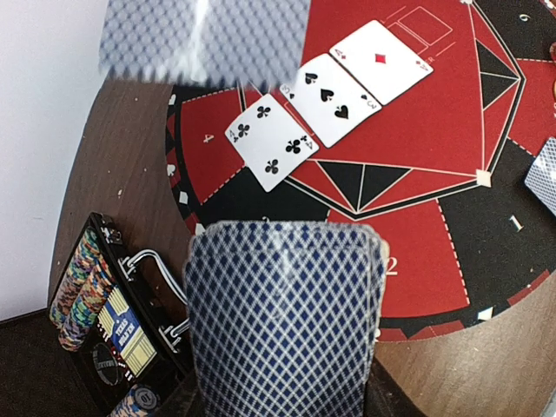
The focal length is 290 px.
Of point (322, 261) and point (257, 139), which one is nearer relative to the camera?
point (322, 261)

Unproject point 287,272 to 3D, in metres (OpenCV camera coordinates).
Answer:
(0.000, 0.013, 0.068)

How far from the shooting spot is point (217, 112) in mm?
295

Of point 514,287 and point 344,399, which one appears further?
point 514,287

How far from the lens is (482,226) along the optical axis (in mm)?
193

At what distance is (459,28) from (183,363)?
42.3 cm

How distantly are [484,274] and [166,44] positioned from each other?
9.49 inches

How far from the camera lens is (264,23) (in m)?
0.068

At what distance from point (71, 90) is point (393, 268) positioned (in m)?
0.536

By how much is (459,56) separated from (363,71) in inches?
3.73

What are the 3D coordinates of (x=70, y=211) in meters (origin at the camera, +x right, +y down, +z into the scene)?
(-0.357, -0.009, 0.394)

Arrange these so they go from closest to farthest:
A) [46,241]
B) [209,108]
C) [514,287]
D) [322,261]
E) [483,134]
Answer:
[322,261]
[514,287]
[483,134]
[209,108]
[46,241]

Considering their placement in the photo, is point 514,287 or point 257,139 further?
point 257,139

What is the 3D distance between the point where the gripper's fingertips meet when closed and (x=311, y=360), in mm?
30

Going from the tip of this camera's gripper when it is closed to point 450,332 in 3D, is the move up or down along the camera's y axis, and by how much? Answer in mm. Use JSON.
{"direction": "down", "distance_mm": 38}

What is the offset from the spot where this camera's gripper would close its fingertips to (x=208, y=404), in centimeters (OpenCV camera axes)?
(-2.1, -0.4, -3.0)

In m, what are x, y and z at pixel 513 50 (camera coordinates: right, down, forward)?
(0.218, -0.159, 0.190)

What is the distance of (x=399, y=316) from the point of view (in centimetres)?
20.9

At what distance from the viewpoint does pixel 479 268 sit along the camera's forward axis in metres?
0.191

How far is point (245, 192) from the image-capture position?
0.888 feet

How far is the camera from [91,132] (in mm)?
398

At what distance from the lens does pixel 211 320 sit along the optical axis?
0.224 feet

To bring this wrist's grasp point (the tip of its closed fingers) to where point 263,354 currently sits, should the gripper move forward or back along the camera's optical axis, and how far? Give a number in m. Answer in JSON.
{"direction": "back", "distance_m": 0.025}

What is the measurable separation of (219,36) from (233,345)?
8.1cm

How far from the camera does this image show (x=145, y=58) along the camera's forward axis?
63 millimetres

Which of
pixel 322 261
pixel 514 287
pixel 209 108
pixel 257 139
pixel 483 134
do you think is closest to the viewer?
pixel 322 261

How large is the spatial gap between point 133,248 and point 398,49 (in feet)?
1.195
